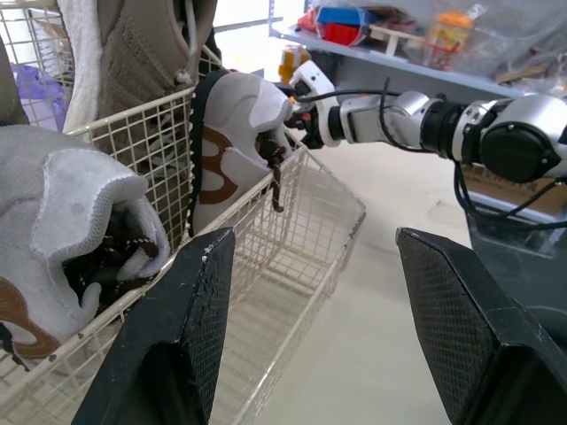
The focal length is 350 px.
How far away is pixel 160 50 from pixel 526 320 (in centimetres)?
24.5

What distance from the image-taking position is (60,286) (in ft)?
0.430

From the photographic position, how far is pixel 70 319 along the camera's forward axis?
13.4 centimetres

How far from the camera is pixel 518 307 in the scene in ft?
0.207

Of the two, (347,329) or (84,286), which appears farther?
(347,329)

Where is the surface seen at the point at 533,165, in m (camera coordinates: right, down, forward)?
(0.230, -0.042, 0.323)

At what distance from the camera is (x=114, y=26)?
21.2cm

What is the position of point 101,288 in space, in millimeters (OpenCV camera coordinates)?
(-82, 35, 154)

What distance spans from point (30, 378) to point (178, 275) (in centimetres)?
9.9

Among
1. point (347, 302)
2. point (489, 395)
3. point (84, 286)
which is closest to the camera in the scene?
point (489, 395)

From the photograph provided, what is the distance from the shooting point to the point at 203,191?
285 millimetres

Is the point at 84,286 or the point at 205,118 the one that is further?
the point at 205,118

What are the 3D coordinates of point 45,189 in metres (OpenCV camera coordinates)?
(-0.088, -0.008, 0.126)

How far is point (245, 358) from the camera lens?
29.4cm

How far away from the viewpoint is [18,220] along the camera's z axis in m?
0.124

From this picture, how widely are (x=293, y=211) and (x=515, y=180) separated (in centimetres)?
22.1

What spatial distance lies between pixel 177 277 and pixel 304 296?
29.9cm

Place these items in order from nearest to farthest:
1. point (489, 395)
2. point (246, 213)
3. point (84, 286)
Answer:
point (489, 395)
point (84, 286)
point (246, 213)

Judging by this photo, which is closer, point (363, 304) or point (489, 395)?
point (489, 395)

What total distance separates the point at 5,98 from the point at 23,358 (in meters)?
0.108

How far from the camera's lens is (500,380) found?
60 mm

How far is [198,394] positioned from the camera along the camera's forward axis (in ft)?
0.215
